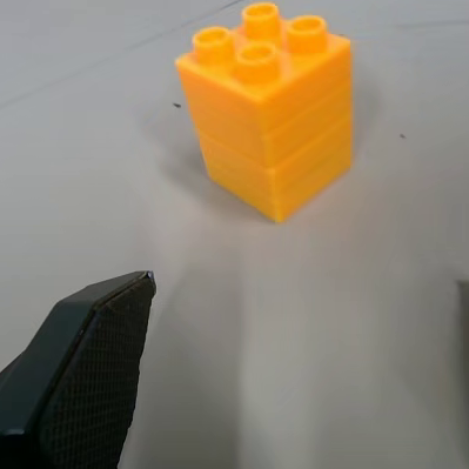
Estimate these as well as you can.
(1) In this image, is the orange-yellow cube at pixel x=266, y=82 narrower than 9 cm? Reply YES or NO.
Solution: YES
